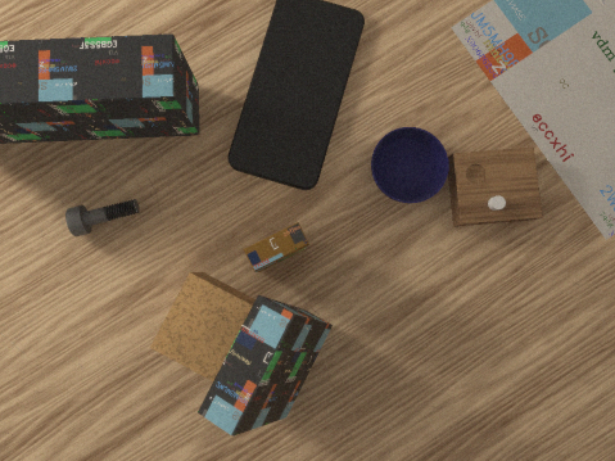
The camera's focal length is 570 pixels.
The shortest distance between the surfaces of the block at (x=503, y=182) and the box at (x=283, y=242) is 11.8 centimeters.
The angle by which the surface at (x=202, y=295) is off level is 0 deg.
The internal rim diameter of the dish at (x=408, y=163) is 5.6 centimeters.
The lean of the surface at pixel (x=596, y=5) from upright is 90 deg.
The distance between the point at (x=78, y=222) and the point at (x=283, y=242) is 16.4 centimeters.
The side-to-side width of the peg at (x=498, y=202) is 1.0 centimeters.
